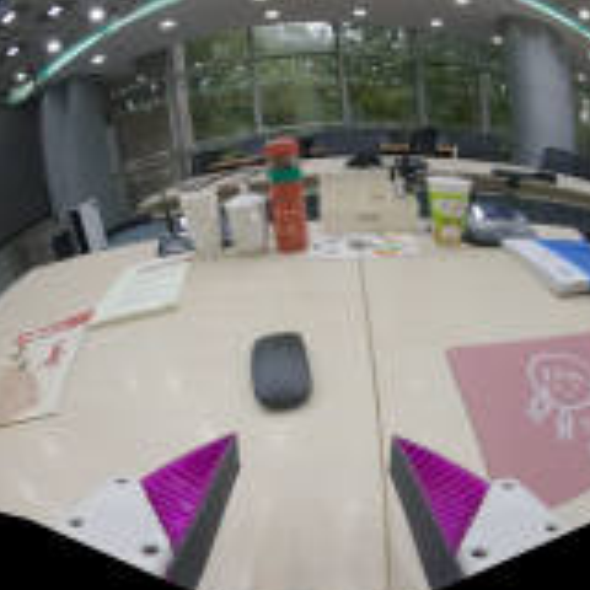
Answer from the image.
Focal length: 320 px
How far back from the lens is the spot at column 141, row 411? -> 30.4 centimetres
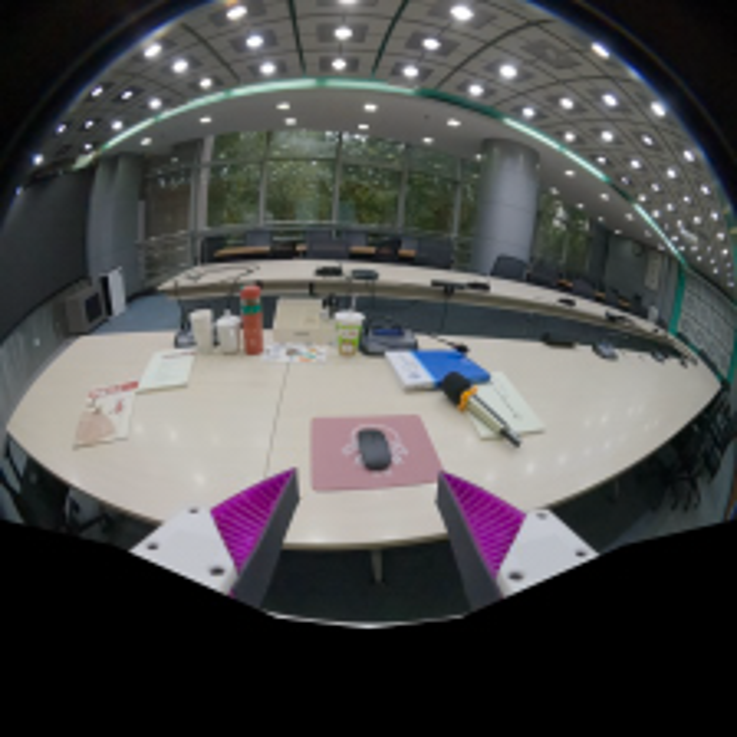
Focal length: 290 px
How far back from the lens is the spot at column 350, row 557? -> 106.7 centimetres
